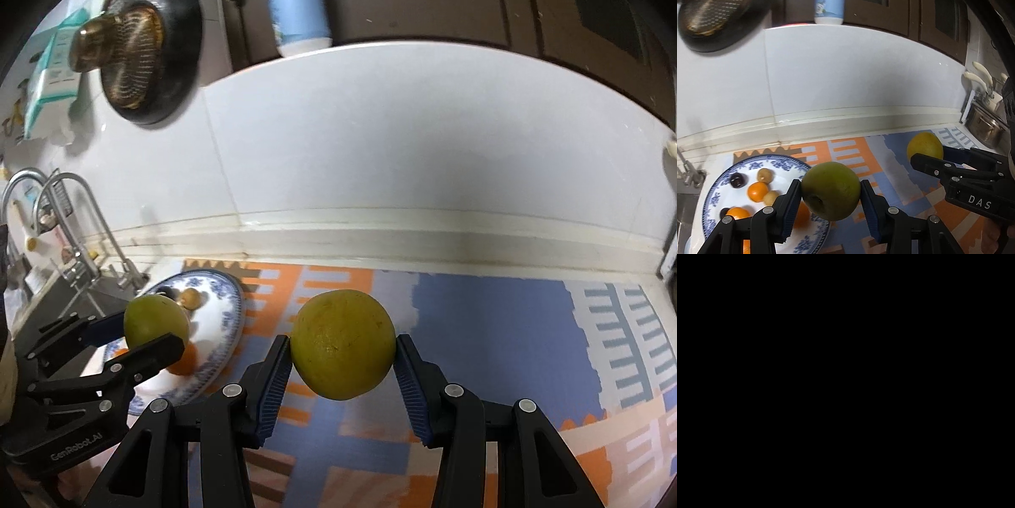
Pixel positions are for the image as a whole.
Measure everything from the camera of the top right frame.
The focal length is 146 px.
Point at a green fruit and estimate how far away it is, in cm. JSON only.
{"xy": [830, 191], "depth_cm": 9.6}
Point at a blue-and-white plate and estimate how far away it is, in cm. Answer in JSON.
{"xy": [714, 198], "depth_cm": 18.2}
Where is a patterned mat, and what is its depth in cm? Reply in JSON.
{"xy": [891, 174], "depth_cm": 25.1}
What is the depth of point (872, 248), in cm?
15.0
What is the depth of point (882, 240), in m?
0.061
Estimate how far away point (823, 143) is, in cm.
31.2
